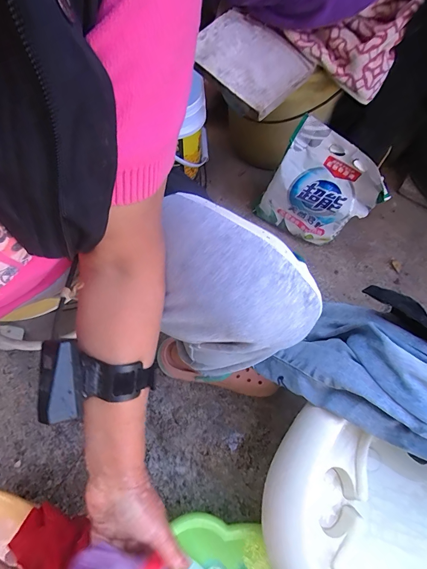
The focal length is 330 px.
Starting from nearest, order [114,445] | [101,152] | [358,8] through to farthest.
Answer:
[101,152]
[114,445]
[358,8]

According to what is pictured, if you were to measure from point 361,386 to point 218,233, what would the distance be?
0.27 meters

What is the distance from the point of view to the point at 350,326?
1.562 ft

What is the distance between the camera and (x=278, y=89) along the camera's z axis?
0.57 m

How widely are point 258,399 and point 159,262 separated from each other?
0.49 metres

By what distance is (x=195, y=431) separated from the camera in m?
0.66

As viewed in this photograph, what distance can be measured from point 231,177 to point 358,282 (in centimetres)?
42.2

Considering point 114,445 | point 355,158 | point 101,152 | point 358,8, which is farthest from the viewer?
point 355,158

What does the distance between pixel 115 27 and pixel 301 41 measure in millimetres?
565

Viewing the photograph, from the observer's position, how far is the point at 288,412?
0.67 m

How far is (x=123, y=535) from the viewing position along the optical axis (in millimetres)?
346

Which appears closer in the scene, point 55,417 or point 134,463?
point 55,417

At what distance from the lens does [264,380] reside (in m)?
0.64

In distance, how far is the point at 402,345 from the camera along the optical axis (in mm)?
403

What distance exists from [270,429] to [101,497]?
419mm

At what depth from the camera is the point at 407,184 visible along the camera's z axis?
0.87 metres

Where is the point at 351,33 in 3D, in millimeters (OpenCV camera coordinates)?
(232, -423, 554)

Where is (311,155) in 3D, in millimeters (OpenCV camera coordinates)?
(196, -259, 660)

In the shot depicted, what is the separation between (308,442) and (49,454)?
493 mm

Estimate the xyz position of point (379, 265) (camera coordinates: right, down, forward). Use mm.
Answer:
(410, -48, 811)

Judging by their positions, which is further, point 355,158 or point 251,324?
point 355,158

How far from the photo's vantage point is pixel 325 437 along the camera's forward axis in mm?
436

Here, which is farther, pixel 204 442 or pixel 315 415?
pixel 204 442
